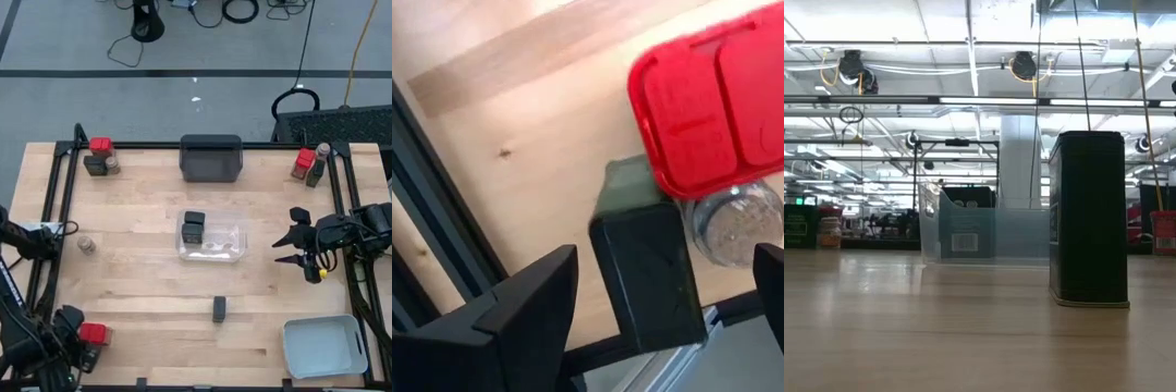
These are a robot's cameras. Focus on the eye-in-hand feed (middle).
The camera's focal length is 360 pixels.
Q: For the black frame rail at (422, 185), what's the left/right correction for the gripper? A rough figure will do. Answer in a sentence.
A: The left/right gap between the gripper fingers and the black frame rail at (422, 185) measures 12 cm to the left.
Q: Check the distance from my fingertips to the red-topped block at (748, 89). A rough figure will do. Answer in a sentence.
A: The distance from the fingertips to the red-topped block at (748, 89) is 6 cm.
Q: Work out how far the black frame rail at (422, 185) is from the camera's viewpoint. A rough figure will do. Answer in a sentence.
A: Seen from the camera, the black frame rail at (422, 185) lies at a depth of 18 cm.
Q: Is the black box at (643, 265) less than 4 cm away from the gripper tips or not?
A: Yes.
